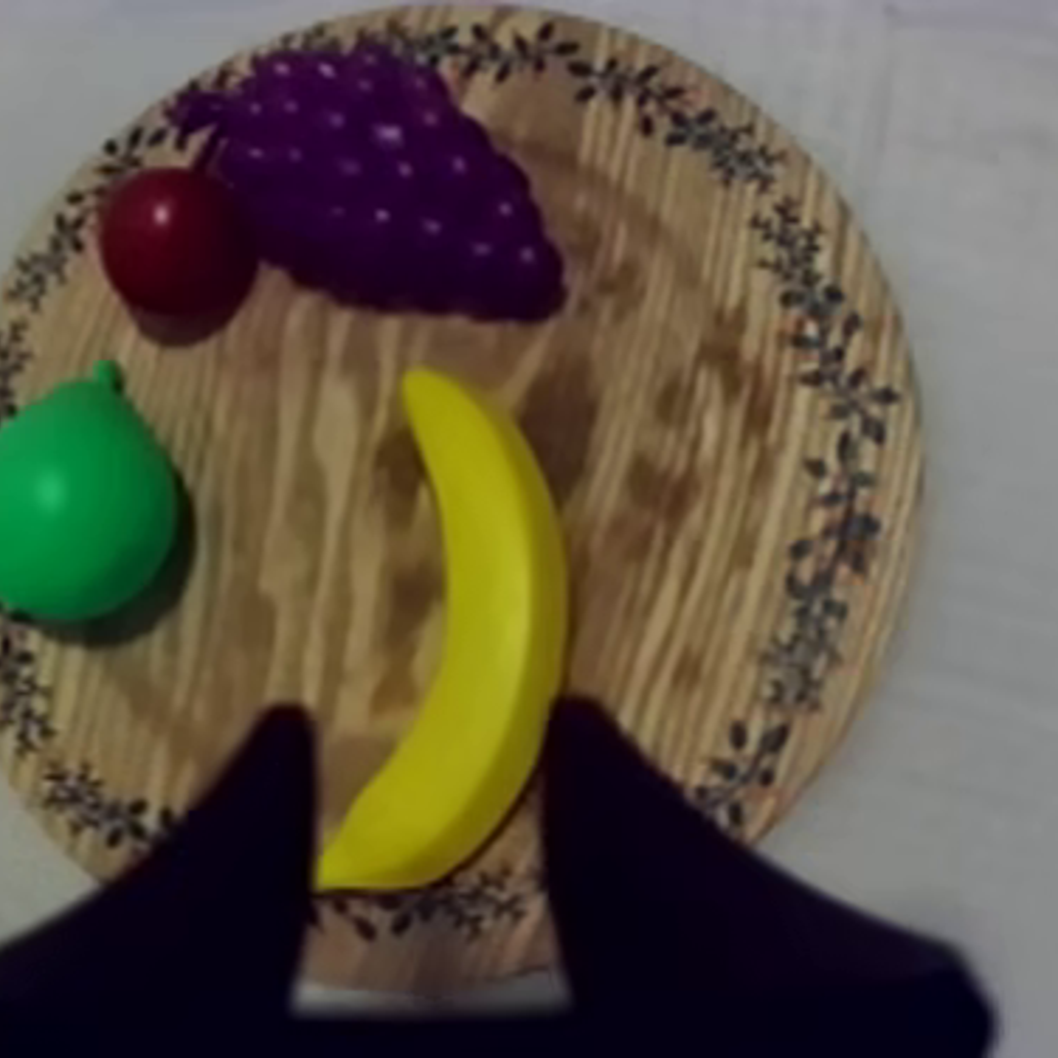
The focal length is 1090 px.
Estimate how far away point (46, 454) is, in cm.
31.1
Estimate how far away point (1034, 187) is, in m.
0.307
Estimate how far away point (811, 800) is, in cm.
28.8
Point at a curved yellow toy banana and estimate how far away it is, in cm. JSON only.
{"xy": [437, 797], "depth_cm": 28.4}
